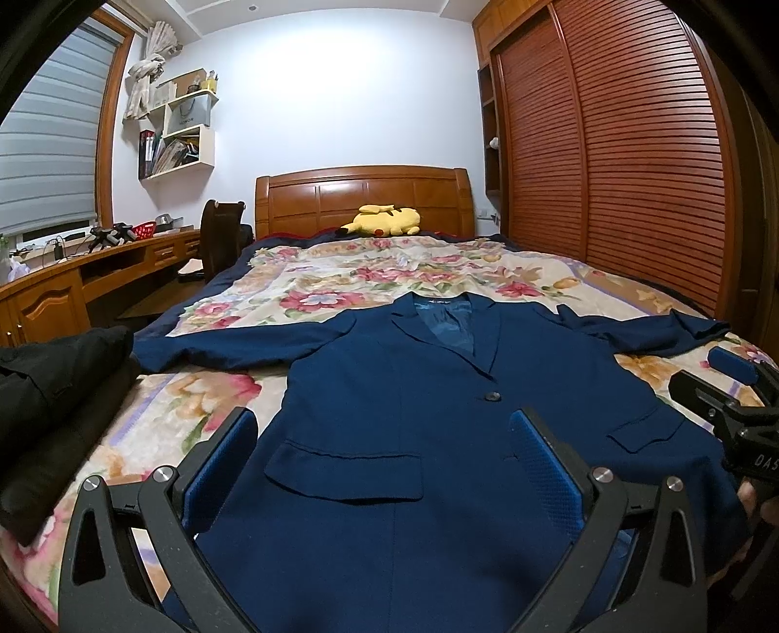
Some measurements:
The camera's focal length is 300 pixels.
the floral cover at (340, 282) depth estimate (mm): 847
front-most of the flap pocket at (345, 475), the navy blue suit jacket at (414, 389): flap pocket
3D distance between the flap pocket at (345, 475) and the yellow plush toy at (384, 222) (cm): 150
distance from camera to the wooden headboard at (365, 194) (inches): 66
